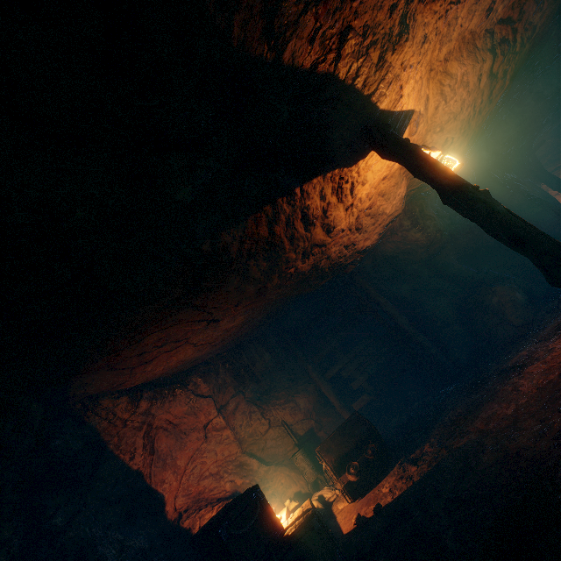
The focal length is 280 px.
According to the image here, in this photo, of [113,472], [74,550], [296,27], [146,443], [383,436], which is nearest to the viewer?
[296,27]

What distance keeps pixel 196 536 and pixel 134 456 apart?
2583 mm

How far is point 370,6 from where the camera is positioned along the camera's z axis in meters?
3.13

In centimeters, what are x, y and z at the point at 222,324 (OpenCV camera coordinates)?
(-147, 112, 708)

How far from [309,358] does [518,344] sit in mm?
6510

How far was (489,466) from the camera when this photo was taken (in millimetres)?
3941

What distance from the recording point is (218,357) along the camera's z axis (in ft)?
31.3

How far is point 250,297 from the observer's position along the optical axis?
5.71 m

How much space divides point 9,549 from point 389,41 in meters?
9.17

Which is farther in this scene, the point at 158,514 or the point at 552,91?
the point at 552,91

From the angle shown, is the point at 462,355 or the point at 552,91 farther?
the point at 552,91

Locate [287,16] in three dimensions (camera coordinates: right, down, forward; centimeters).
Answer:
(6, -236, 251)

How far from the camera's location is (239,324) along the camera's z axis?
8.30 meters

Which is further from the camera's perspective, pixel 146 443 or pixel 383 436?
pixel 383 436

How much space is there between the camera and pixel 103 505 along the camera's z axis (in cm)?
627

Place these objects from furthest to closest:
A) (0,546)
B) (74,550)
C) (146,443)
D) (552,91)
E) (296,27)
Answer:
(552,91) → (146,443) → (74,550) → (0,546) → (296,27)

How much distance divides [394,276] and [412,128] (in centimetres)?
574

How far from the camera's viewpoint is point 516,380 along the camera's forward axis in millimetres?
5371

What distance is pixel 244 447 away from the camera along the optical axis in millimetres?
9789

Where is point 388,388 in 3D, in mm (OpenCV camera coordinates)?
(4001, 4001, 10367)

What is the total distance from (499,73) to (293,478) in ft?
39.9

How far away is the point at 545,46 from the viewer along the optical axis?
823 cm

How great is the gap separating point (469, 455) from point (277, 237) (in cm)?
476
